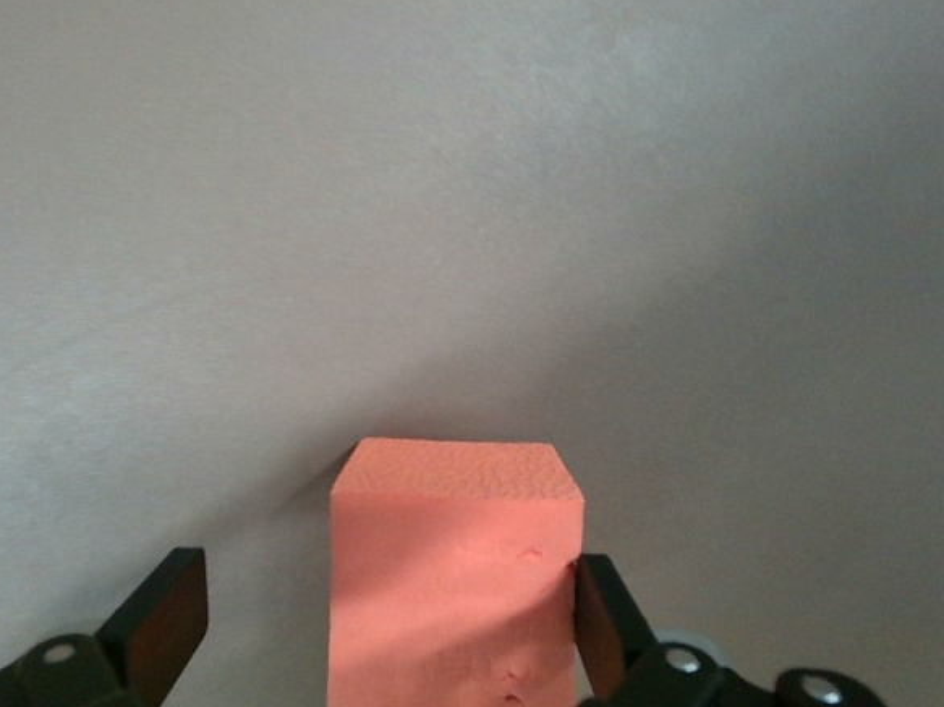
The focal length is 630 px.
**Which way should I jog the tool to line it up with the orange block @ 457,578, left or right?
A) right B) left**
A) right

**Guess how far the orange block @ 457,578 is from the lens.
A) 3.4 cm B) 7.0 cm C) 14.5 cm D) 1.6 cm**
C) 14.5 cm

